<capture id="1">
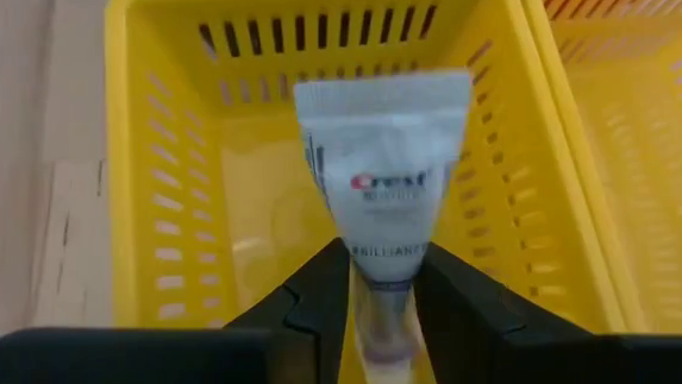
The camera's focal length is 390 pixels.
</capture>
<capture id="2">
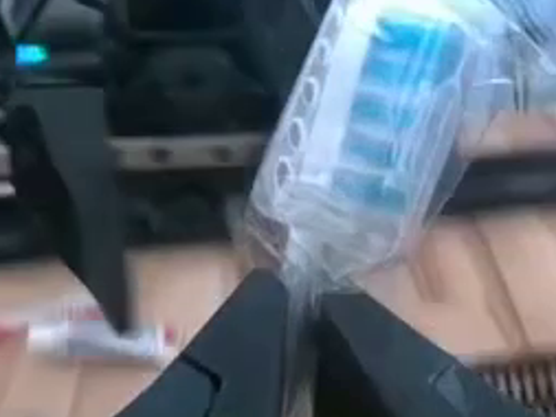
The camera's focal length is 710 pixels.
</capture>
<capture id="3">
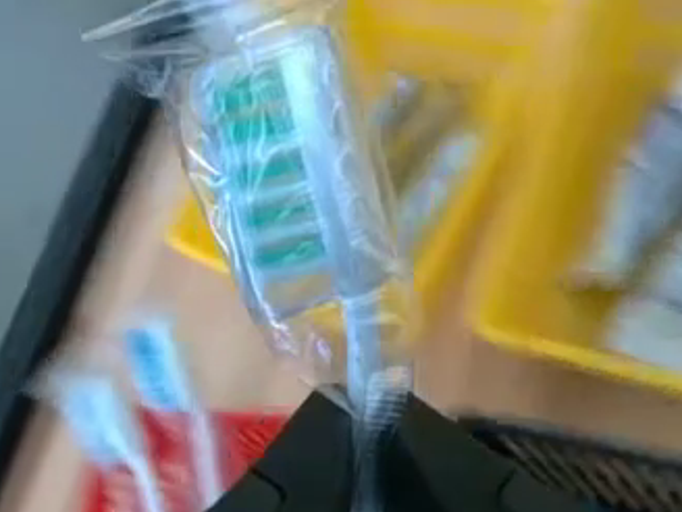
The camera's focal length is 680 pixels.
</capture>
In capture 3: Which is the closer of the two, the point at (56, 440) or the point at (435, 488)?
That would be the point at (435, 488).

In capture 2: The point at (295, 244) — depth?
I'd say 107 millimeters.

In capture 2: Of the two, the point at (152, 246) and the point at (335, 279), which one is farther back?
The point at (152, 246), it's more distant.

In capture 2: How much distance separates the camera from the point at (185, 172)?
It's about 241 millimeters away.

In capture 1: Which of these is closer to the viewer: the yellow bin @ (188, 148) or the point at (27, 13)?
Pretty sure it's the yellow bin @ (188, 148).

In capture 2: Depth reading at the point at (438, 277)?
About 519 millimeters from the camera.

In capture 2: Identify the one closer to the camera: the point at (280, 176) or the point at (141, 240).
The point at (280, 176) is closer.

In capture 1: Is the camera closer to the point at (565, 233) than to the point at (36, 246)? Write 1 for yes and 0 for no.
1

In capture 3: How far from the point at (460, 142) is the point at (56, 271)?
Around 224 millimeters, point to point.

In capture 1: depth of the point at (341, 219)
About 90 millimeters from the camera.

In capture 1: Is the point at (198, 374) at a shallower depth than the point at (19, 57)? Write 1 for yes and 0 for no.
1

